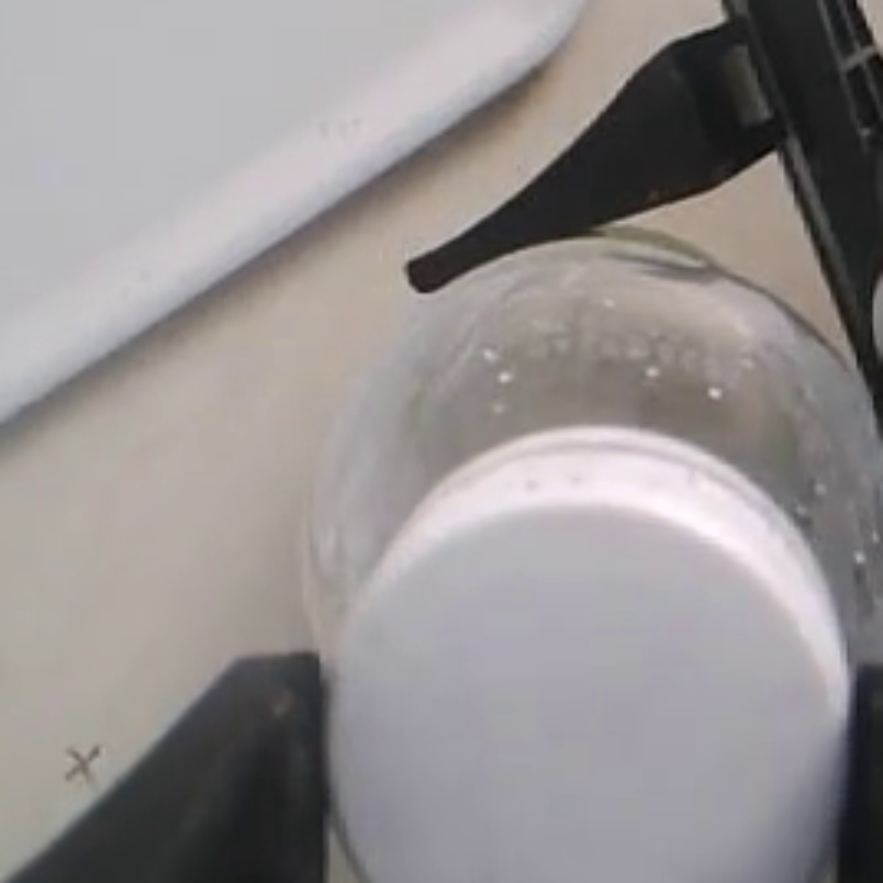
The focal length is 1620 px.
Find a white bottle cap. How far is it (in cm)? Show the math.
Location: (594, 680)
Edge pixels: (331, 719), (848, 719)
Apparent size = 848 − 331 = 517 px
Real size ≈ 3.5 cm
Depth = focal length × real size ÷ apparent size = 1620 × 3.5 ÷ 517 = 11.0 cm
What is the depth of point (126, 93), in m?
0.35
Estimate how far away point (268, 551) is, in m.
0.34
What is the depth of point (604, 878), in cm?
9.8
